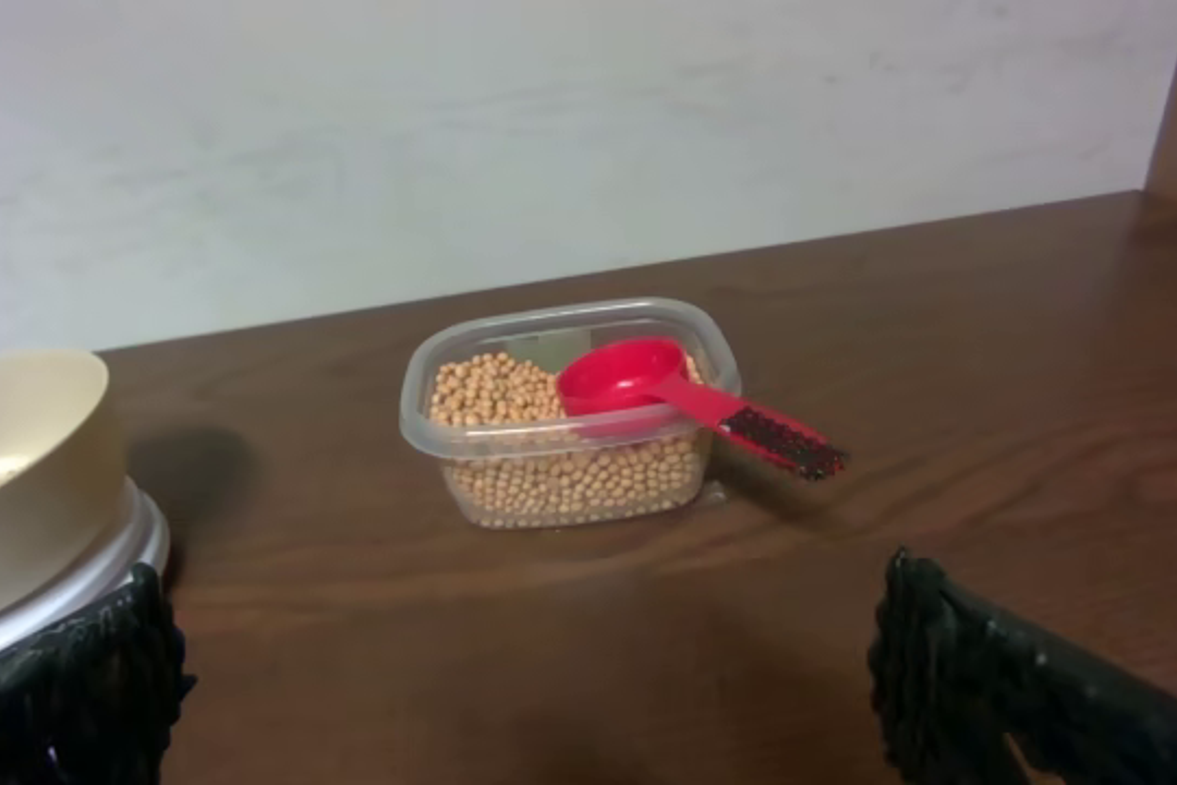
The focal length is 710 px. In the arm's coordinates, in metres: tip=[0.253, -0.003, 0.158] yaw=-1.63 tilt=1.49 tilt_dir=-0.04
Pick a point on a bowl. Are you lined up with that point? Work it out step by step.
Bowl: at (5, 424)
Where the gripper would land if lowered straight down: below the image
Offset right in the image ≈ -0.296 m
Offset up in the image ≈ 0.255 m
Image right, in the arm's axes = (cos(yaw), sin(yaw)) = (cos(-1.63), sin(-1.63)) = (-0.059, -0.998)
Image up, in the arm's axes = (-sin(yaw), cos(yaw)) = (0.998, -0.059)
Move = offset right · image right + offset up · image up = -0.296 · (-0.059, -0.998) + 0.255 · (0.998, -0.059) = (0.272, 0.280) m
New position = tip + move = (0.253, -0.003) + (0.272, 0.280) = (0.525, 0.277) m
Distance to move = √(0.272² + 0.280²) = 0.390 m
Lined up (within 0.02 m)? 0.390 ≥ 0.02, so no
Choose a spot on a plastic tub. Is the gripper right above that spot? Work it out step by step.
Plastic tub: at (600, 467)
Where the gripper would land if lowered straight down: below the image
Offset right in the image ≈ 0.018 m
Offset up in the image ≈ 0.197 m
Image right, in the arm's axes = (cos(yaw), sin(yaw)) = (cos(-1.63), sin(-1.63)) = (-0.059, -0.998)
Image up, in the arm's axes = (-sin(yaw), cos(yaw)) = (0.998, -0.059)
Move = offset right · image right + offset up · image up = 0.018 · (-0.059, -0.998) + 0.197 · (0.998, -0.059) = (0.196, -0.030) m
New position = tip + move = (0.253, -0.003) + (0.196, -0.030) = (0.449, -0.033) m
Distance to move = √(0.196² + (-0.030)²) = 0.198 m
Lined up (within 0.02 m)? 0.198 ≥ 0.02, so no
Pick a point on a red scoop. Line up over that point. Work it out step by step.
Red scoop: at (631, 373)
Where the gripper would land if lowered straight down: below the image
Offset right in the image ≈ 0.040 m
Offset up in the image ≈ 0.243 m
Image right, in the arm's axes = (cos(yaw), sin(yaw)) = (cos(-1.63), sin(-1.63)) = (-0.059, -0.998)
Image up, in the arm's axes = (-sin(yaw), cos(yaw)) = (0.998, -0.059)
Move = offset right · image right + offset up · image up = 0.040 · (-0.059, -0.998) + 0.243 · (0.998, -0.059) = (0.240, -0.054) m
New position = tip + move = (0.253, -0.003) + (0.240, -0.054) = (0.493, -0.057) m
Distance to move = √(0.240² + (-0.054)²) = 0.246 m
Lined up before moving (within 0.02 m)? 0.246 ≥ 0.02, so no
